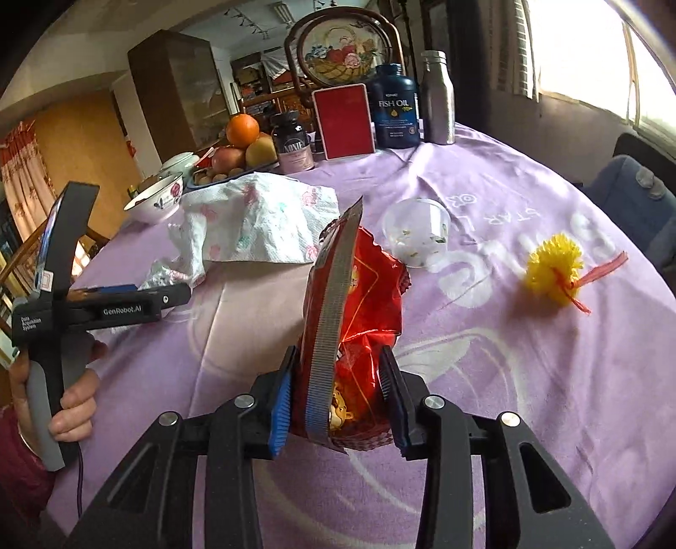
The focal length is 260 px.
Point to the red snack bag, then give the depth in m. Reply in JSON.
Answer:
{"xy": [363, 304], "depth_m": 0.113}

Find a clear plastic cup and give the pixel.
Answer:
[416, 236]

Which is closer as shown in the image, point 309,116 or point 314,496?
point 314,496

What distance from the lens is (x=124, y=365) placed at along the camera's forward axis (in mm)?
177

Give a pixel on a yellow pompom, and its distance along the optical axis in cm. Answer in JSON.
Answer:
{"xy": [554, 275], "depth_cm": 14.1}

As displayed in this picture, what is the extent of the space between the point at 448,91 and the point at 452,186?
0.949ft

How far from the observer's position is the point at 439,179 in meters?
0.325

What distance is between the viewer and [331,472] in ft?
0.360

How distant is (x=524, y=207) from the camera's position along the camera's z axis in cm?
24.6

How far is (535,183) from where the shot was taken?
28.0 cm

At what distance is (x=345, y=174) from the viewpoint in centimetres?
38.2

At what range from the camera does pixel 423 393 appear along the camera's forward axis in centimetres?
8.1

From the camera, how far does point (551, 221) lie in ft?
0.720

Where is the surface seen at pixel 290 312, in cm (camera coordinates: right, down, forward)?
(-3.8, 1.9, 19.6)

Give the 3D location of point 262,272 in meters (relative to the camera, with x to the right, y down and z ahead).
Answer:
(-0.073, -0.015, 0.238)

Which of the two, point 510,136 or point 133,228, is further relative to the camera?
point 510,136

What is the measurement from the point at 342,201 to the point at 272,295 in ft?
0.525

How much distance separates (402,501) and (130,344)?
26.8 cm

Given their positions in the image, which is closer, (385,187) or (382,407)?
(382,407)

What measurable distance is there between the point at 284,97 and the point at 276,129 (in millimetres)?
924
